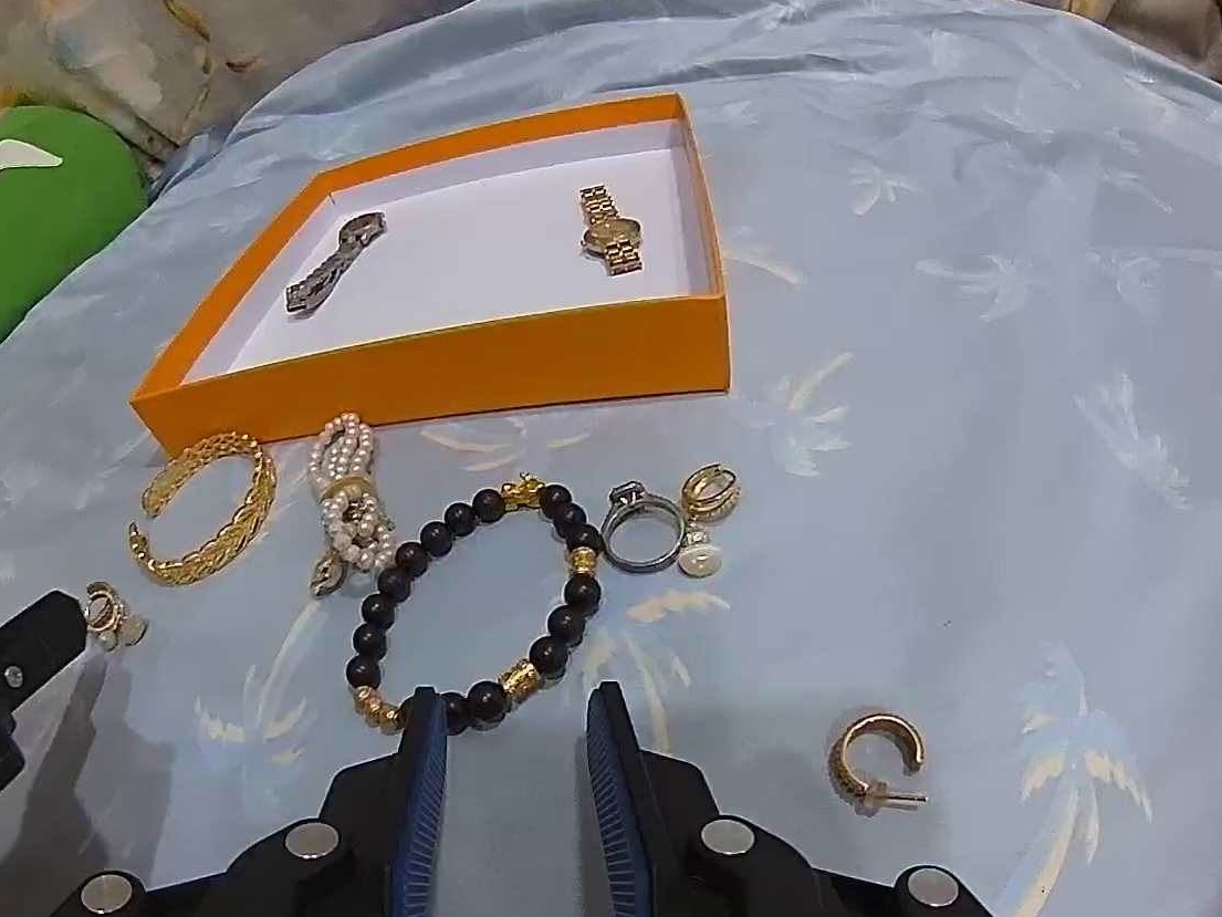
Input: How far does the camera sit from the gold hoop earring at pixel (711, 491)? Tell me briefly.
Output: About 160 millimetres.
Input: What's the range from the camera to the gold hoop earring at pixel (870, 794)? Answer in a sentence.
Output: It's 108 millimetres away.
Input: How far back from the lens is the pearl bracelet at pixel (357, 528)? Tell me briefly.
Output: 175 millimetres from the camera.
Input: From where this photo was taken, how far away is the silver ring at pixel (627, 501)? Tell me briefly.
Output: Roughly 164 millimetres.
